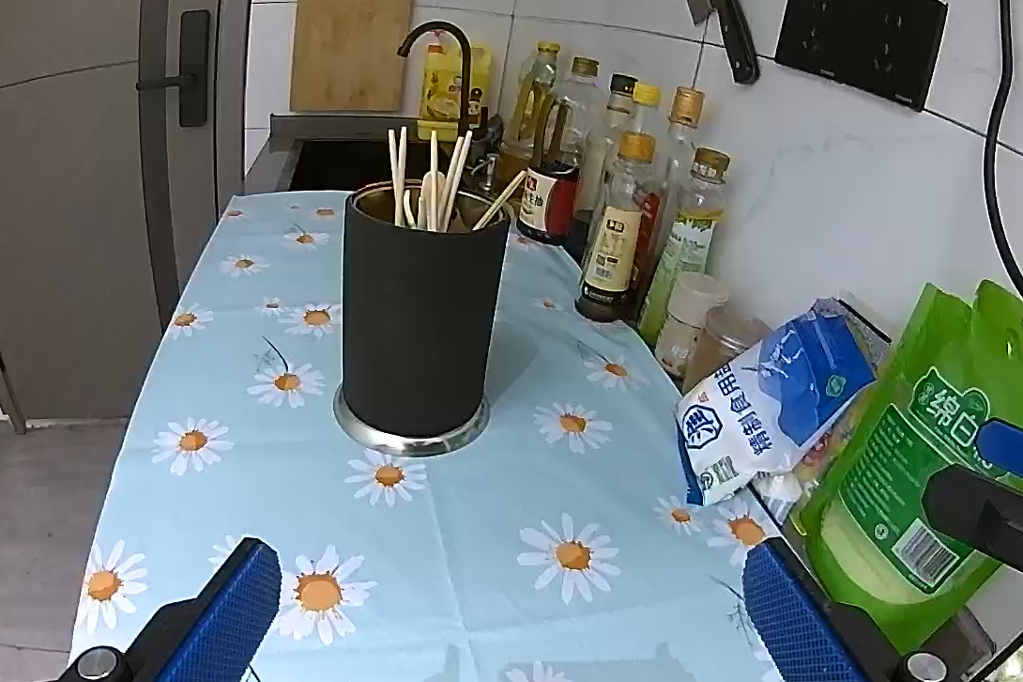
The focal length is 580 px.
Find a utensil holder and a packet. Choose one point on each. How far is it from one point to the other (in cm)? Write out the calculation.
Utensil holder: pixel (417, 292), depth: about 34.0 cm
Packet: pixel (760, 410), depth: about 41.8 cm
Difference across the image: about 25.7 cm
Depth difference = 41.8 - 34.0 = 7.8 cm
Distance = sqrt(difference across the image^2 + depth difference^2) = sqrt(25.7^2 + 7.8^2) = 26.9 cm
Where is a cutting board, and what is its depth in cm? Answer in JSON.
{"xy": [354, 7], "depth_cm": 103.3}
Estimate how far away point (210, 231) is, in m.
1.27
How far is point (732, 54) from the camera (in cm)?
47.3
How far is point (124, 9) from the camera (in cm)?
87.7
